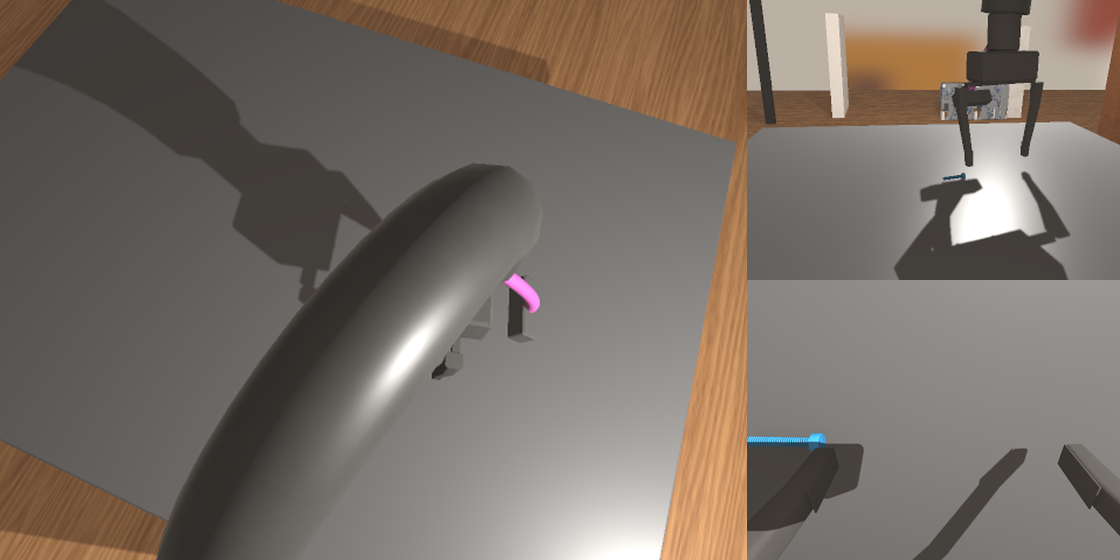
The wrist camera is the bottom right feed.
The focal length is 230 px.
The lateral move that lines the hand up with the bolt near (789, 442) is 8 cm left.
